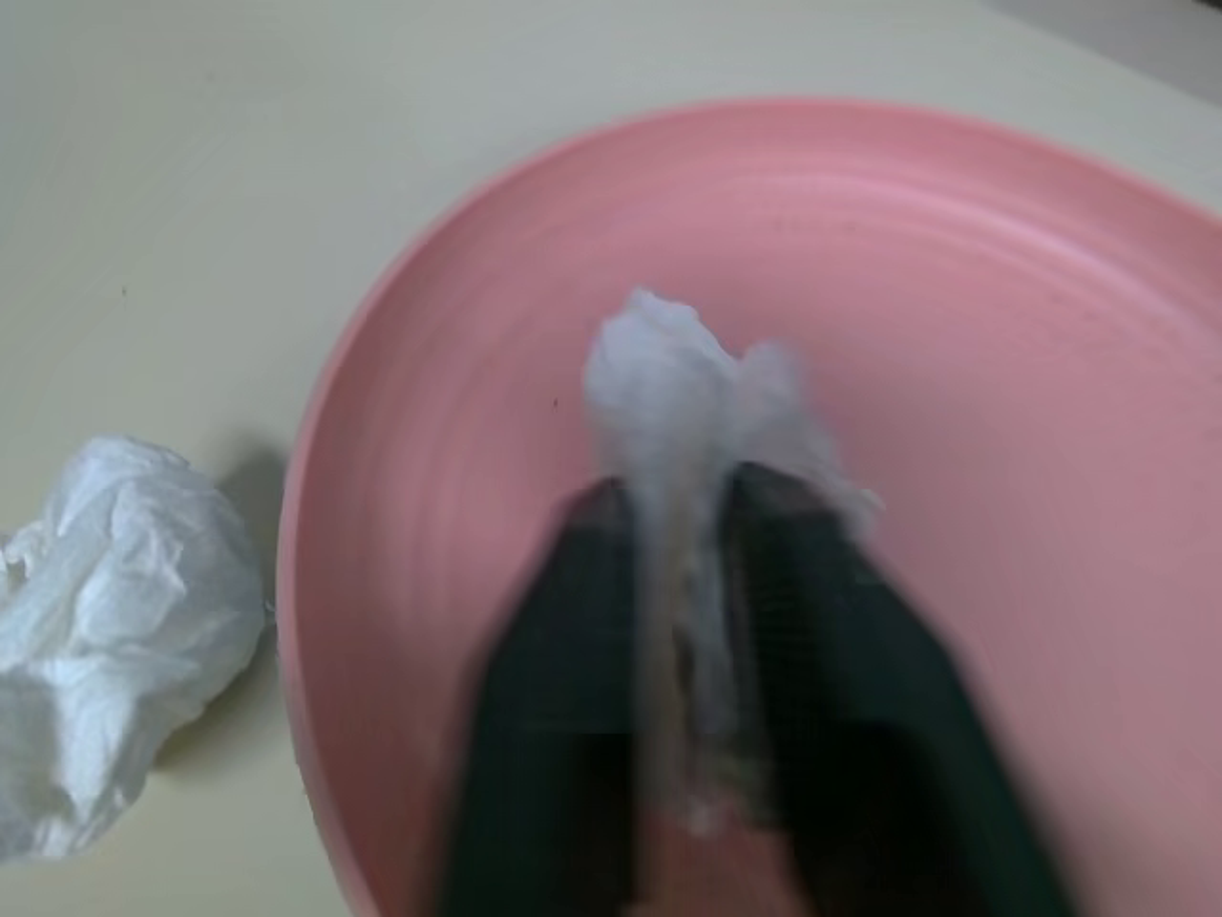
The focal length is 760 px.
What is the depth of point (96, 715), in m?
0.09
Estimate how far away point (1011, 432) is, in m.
0.15
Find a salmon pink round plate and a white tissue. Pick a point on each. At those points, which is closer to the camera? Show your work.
Salmon pink round plate: pixel (999, 306), depth ≈ 16.9 cm
White tissue: pixel (128, 587), depth ≈ 10.2 cm
Compare the depths: 10.2 < 16.9
Answer: white tissue
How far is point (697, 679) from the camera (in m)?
0.08
